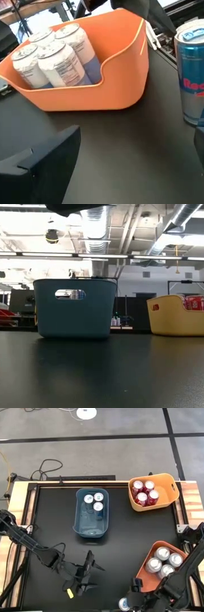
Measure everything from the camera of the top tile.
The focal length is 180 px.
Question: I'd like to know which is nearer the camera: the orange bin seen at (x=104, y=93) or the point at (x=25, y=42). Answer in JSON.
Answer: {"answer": "orange bin seen at (x=104, y=93)"}

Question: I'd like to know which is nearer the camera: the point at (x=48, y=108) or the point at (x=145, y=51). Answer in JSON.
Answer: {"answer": "point at (x=145, y=51)"}

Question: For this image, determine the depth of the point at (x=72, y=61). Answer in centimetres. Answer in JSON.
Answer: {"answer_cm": 32.9}

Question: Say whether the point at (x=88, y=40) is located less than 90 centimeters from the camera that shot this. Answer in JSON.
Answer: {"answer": true}

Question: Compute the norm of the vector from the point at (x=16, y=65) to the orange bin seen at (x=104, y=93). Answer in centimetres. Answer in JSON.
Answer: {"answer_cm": 17.4}

